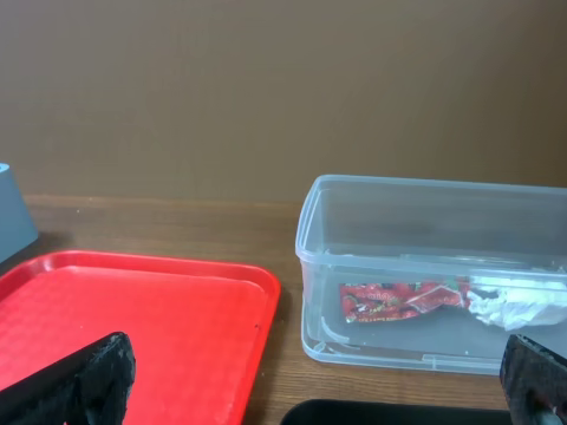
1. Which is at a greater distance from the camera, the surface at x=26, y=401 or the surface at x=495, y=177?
surface at x=495, y=177
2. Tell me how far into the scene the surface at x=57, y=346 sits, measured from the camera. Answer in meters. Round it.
0.36
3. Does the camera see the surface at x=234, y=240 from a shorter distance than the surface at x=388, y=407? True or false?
false
